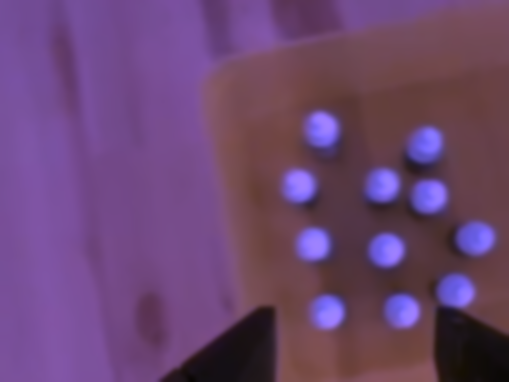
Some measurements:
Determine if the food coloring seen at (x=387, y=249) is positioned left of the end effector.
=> no
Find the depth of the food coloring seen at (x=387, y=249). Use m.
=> approximately 0.245 m
